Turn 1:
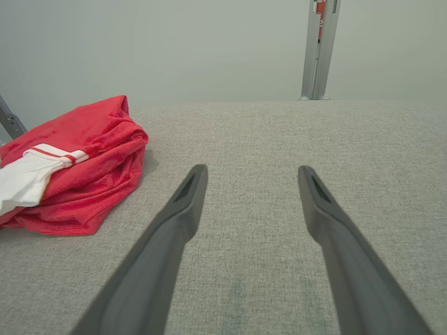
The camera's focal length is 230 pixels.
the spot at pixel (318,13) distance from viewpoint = 0.54 metres
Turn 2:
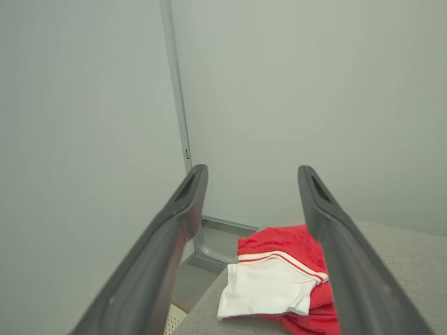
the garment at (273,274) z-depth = 0.30 metres
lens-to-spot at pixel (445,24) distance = 0.47 metres
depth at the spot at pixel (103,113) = 0.53 metres
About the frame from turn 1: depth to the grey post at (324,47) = 0.59 metres
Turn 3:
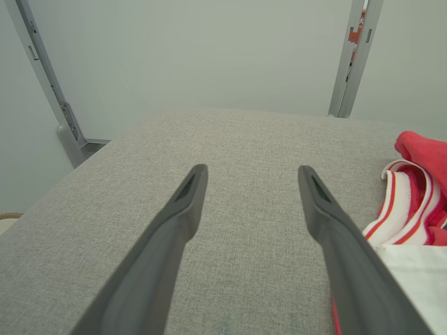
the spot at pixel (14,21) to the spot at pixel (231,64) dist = 0.54 metres
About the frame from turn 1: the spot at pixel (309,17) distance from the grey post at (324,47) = 0.09 metres
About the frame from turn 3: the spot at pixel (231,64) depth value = 0.70 metres
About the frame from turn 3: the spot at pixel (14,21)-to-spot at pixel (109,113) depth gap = 0.36 metres
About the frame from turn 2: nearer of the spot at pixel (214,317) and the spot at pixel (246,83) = the spot at pixel (214,317)
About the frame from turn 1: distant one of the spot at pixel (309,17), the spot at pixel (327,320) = the spot at pixel (309,17)
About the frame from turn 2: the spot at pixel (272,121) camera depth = 0.77 metres
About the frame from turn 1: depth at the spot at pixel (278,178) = 0.22 metres
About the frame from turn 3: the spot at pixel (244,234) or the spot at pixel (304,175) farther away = the spot at pixel (244,234)
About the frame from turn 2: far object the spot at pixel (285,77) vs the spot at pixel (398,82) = the spot at pixel (285,77)
